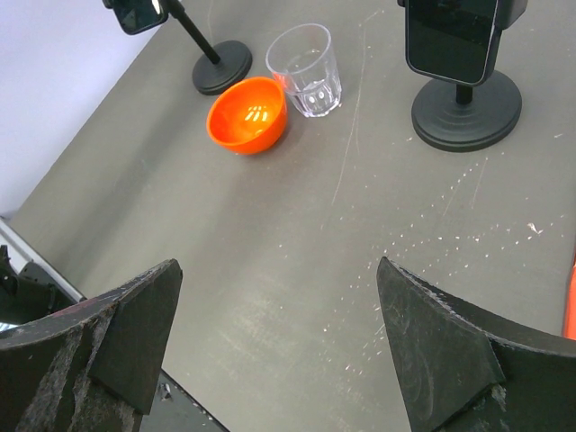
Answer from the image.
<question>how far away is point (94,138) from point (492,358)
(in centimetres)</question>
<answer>Just about 75.9 centimetres.</answer>
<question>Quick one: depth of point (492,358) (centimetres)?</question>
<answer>Its depth is about 6.8 centimetres.</answer>
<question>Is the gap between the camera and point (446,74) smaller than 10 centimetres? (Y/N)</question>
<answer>N</answer>
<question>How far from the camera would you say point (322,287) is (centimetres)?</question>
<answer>It's about 38.0 centimetres away.</answer>
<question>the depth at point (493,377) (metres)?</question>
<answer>Close to 0.068 metres.</answer>
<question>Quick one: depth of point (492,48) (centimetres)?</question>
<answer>I'd estimate 25.6 centimetres.</answer>
